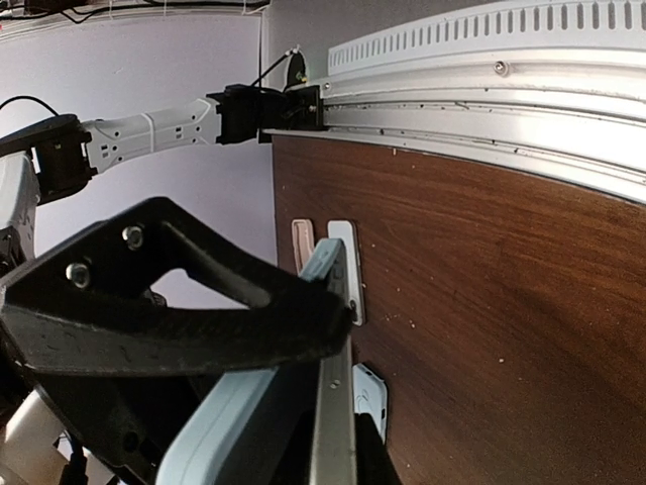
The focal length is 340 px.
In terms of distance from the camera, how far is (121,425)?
0.085 m

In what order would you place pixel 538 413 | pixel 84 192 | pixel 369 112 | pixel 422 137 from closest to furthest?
pixel 538 413, pixel 422 137, pixel 369 112, pixel 84 192

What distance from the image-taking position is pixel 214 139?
1.494 ft

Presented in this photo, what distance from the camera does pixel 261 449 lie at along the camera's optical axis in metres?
0.065

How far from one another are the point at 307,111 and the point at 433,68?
10.07 inches

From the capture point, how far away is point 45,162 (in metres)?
0.289

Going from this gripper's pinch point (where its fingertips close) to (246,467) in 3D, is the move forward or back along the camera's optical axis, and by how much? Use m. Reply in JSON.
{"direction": "back", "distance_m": 0.035}

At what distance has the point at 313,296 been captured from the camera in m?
0.073

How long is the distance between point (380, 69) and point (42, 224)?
72.9cm

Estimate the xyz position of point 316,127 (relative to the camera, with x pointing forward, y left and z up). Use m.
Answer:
(0.470, 0.023, 0.181)

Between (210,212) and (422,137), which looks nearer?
(422,137)

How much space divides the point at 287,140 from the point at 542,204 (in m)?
0.493

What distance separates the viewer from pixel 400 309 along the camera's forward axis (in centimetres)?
38.5

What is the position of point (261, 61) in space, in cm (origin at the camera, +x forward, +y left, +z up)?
(65.8, 15.6, 42.2)

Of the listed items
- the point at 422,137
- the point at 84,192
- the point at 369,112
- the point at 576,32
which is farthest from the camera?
the point at 84,192

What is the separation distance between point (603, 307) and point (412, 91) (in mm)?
249

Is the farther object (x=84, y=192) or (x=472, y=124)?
(x=84, y=192)

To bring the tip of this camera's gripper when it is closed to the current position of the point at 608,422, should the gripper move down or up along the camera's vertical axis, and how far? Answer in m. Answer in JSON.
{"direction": "down", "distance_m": 0.068}

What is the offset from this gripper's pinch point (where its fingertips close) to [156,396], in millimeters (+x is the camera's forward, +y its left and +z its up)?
(11, 64, 1)

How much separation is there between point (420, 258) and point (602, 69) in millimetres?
240

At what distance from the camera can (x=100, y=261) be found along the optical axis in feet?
0.253

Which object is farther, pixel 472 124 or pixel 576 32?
pixel 472 124

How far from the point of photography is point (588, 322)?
182mm

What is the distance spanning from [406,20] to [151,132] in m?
0.332

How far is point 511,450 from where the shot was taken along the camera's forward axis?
0.824ft

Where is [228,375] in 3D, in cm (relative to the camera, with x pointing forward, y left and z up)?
(7.2, 2.4, -2.8)

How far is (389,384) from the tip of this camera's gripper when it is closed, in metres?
0.369
